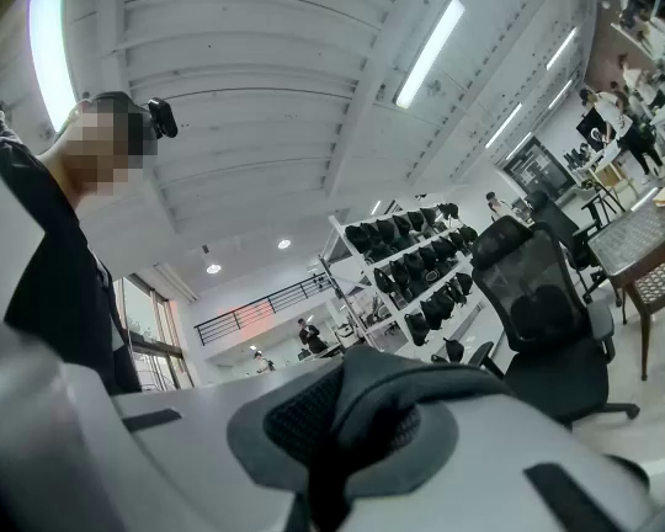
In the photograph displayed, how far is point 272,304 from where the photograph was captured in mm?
7319

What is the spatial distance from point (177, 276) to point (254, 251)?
2645 mm

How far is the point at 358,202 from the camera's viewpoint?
9.942 feet

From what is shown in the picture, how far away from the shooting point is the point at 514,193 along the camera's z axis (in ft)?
12.621

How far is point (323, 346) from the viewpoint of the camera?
4.837m

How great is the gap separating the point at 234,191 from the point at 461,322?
2734 millimetres

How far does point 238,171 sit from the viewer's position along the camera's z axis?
1763mm

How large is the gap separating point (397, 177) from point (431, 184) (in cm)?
133.7

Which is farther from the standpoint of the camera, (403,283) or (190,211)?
(190,211)

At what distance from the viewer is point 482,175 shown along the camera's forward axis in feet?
14.688

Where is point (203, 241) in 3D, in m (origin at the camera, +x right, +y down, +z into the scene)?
(-1.535, -0.285, 2.000)

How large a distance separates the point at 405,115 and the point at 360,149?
0.827m

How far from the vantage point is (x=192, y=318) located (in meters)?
6.294

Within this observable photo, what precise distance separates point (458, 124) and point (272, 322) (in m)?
7.993

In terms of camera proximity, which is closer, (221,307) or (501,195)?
(501,195)

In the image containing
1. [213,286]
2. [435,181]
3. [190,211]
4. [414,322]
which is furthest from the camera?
[213,286]

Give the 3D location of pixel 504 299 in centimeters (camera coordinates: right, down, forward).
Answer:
(97.2, 19.4, 80.6)

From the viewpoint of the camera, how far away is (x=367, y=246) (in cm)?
155.8

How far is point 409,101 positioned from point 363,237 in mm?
1533

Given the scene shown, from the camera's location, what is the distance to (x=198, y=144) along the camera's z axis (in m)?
1.299

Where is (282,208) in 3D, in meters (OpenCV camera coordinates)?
(-0.659, -0.750, 2.370)

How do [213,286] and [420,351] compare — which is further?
[213,286]

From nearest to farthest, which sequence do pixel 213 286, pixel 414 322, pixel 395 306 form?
pixel 414 322 → pixel 395 306 → pixel 213 286
